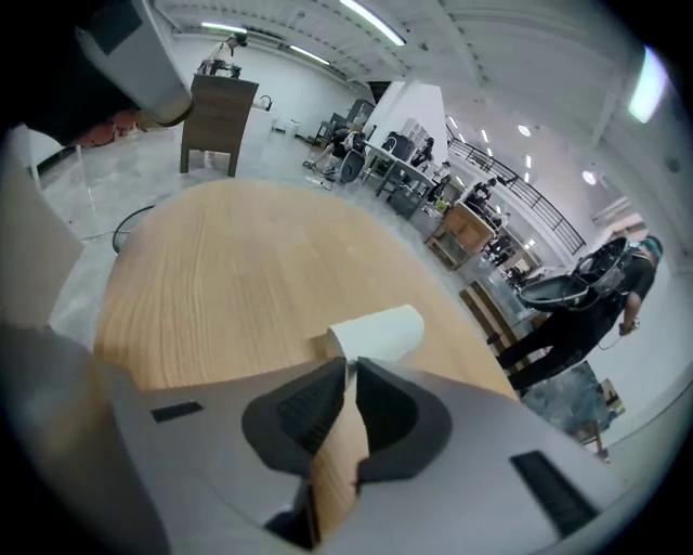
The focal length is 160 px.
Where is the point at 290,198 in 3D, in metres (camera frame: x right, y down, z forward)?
(-0.110, -0.146, 0.273)

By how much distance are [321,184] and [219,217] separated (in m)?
1.94

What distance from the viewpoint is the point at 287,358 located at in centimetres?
11.1

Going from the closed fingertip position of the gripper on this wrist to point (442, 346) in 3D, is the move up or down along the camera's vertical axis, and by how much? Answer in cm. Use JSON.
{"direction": "down", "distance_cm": 4.1}

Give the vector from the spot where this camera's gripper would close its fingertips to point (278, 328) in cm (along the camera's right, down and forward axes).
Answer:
(-5.1, -1.3, 1.6)

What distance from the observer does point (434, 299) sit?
10.86 inches

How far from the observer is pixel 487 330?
4.717ft

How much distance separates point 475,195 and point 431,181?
188.7 cm

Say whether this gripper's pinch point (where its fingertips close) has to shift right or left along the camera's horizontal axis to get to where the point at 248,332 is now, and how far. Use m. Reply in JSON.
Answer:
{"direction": "left", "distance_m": 0.070}

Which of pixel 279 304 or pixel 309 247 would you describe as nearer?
pixel 279 304

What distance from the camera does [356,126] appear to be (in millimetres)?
3469

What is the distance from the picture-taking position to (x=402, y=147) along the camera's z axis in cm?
289.0

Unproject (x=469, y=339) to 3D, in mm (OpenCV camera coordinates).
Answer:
(213, 110, 248)

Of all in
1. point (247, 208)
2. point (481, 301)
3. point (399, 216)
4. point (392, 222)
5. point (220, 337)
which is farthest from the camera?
point (399, 216)

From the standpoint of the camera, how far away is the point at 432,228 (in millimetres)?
2456

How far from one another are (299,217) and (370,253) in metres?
0.13

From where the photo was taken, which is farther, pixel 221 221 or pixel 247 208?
pixel 247 208

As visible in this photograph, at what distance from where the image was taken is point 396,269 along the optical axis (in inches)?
10.98

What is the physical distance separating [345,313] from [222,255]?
0.14m

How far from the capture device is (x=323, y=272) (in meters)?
0.19

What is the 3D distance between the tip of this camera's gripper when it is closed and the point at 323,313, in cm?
5.3

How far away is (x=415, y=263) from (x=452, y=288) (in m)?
1.69

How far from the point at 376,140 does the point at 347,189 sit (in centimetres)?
205.6

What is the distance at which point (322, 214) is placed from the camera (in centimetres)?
28.7

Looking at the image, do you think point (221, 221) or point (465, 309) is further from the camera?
point (465, 309)

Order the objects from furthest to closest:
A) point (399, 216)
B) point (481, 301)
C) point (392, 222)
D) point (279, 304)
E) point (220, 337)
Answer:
1. point (399, 216)
2. point (392, 222)
3. point (481, 301)
4. point (279, 304)
5. point (220, 337)

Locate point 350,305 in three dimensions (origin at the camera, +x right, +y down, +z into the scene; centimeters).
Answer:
(-0.1, 2.8, 17.6)
